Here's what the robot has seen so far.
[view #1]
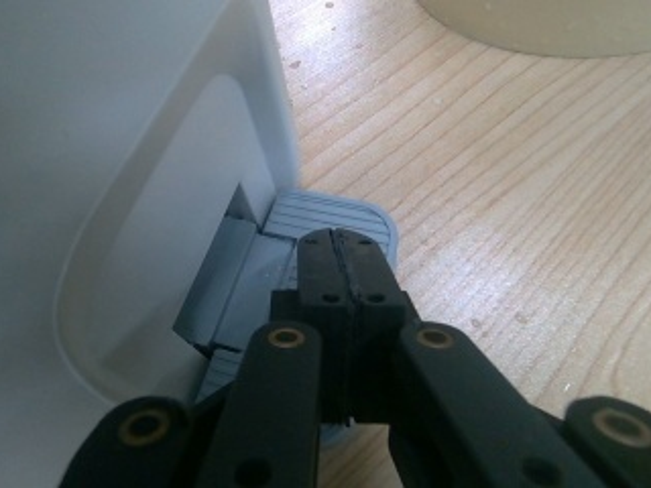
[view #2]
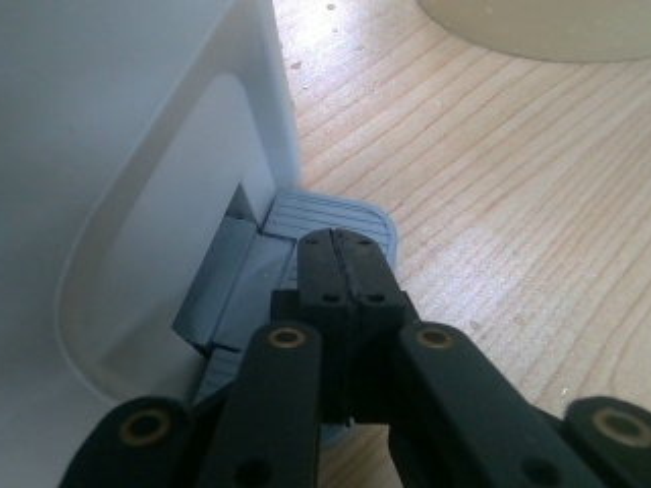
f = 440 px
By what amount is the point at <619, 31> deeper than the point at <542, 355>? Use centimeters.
Approx. 3.8 cm.
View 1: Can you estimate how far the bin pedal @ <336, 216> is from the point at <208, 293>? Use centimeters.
Approx. 4.3 cm.
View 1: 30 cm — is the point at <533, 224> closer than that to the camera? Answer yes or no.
Yes.
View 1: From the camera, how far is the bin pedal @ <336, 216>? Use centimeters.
Approx. 12.4 cm.
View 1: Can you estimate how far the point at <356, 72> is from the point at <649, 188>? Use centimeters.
Approx. 10.4 cm.
